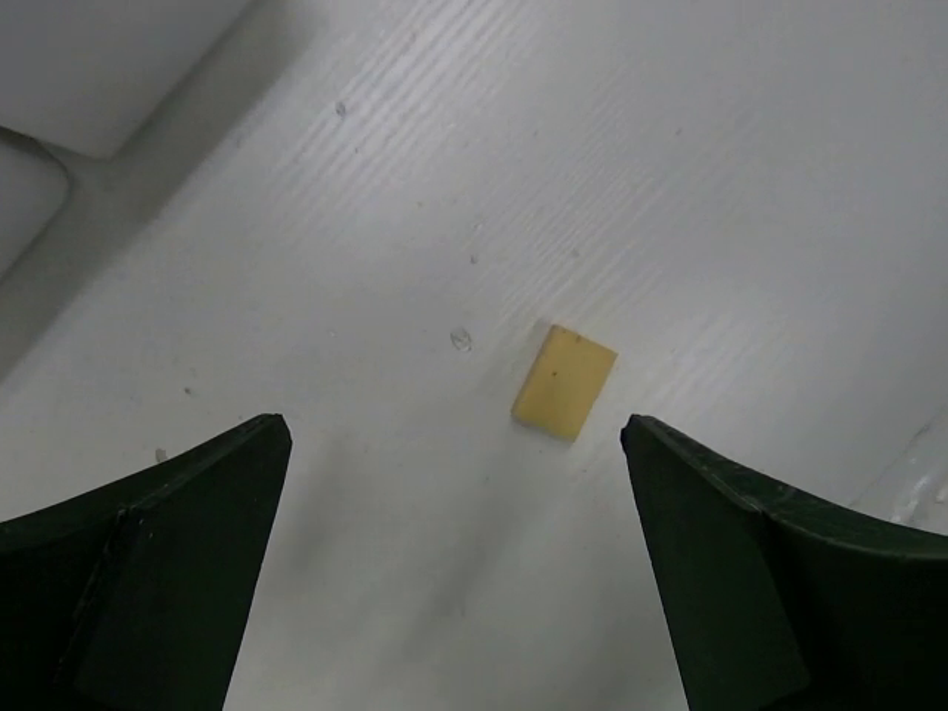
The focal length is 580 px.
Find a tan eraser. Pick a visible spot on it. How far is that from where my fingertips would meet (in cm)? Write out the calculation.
Where the fingertips would meet: pixel (455, 427), depth ≈ 14.9 cm
Tan eraser: pixel (571, 369), depth ≈ 18.2 cm
Forward = object depth − fingertip depth = 18.2 − 14.9 = 3.3 cm
Right of the fingertips ≈ 3.5 cm
Down from the fingertips ≈ -1.4 cm
Straight-line distance = √(forward² + right² + down²) = √(3.3² + 3.5² + (-1.4)²) = 5.0 cm
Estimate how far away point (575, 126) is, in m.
0.186
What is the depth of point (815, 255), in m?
0.193
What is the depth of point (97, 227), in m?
0.184
